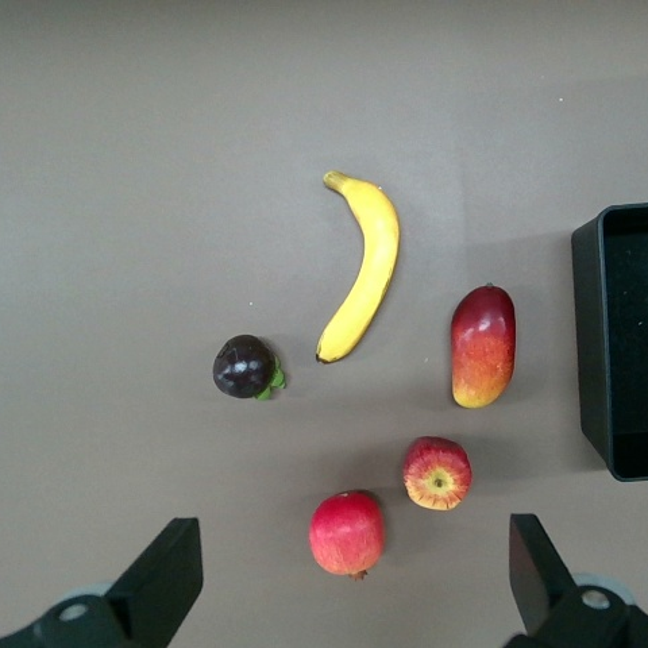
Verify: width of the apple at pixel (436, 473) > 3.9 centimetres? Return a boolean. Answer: True
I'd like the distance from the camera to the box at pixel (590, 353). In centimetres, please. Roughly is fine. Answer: 49
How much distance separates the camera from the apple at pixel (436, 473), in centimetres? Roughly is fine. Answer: 50
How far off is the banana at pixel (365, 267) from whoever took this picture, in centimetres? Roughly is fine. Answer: 51
